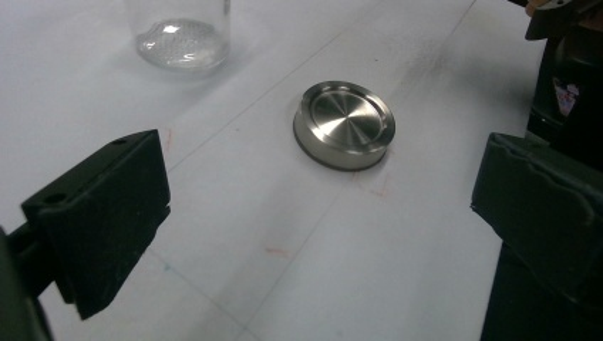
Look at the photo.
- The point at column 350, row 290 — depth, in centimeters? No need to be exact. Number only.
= 17
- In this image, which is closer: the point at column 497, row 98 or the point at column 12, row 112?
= point at column 12, row 112
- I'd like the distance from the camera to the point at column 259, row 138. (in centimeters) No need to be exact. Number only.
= 22
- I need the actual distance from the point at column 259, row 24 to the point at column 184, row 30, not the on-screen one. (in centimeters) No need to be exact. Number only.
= 9
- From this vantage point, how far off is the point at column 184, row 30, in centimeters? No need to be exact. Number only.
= 22
